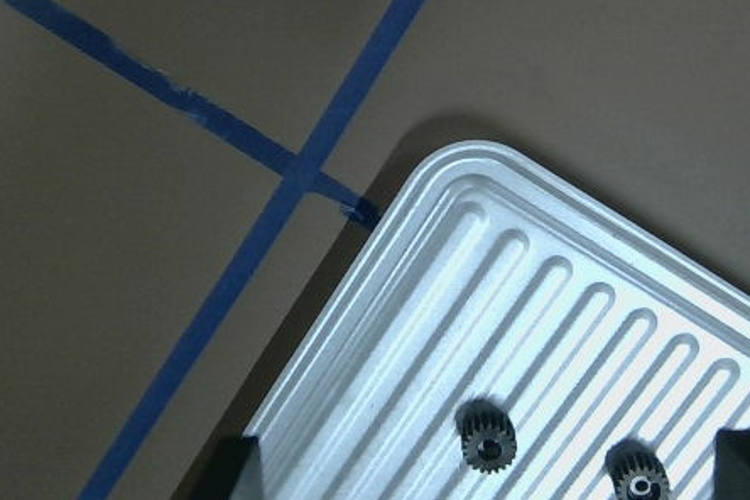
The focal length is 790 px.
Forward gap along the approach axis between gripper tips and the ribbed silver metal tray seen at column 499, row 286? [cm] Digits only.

14.6

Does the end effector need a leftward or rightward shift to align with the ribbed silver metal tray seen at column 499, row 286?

right

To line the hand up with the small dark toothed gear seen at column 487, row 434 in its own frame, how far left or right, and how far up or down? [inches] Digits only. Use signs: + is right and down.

+0.5, +2.4

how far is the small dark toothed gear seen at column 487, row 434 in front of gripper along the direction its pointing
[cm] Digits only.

14.1

